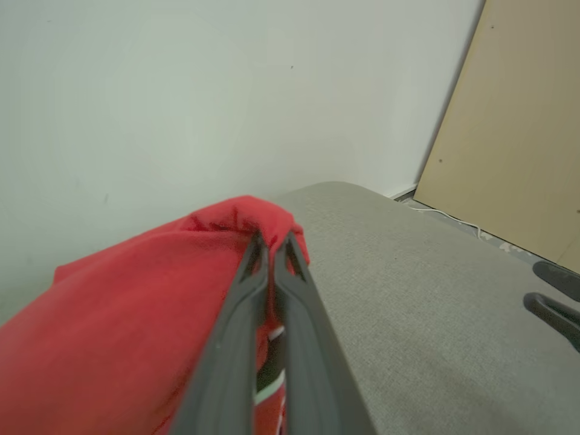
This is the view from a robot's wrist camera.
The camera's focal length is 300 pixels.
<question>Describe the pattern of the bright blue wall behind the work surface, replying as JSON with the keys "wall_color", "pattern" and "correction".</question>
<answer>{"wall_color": "white", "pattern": "plain", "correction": "The wall is white or pale grey, not bright blue."}</answer>
<question>What's the camera's distance to point (326, 186)?</question>
<answer>62.0 centimetres.</answer>
<question>Which is closer to the camera if you compare point (75, 196) and point (506, 138)?</question>
<answer>Point (75, 196).</answer>
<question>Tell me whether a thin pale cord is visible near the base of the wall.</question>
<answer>Yes, a thin pale cord lies near the base of the wall.</answer>
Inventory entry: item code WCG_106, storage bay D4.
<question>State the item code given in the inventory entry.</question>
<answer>The item code is WCG_106.</answer>
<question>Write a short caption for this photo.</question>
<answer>Gripper holding up bunched fabric</answer>
<question>Estimate the camera's range to the tan board at (556, 133).</question>
<answer>91.0 centimetres.</answer>
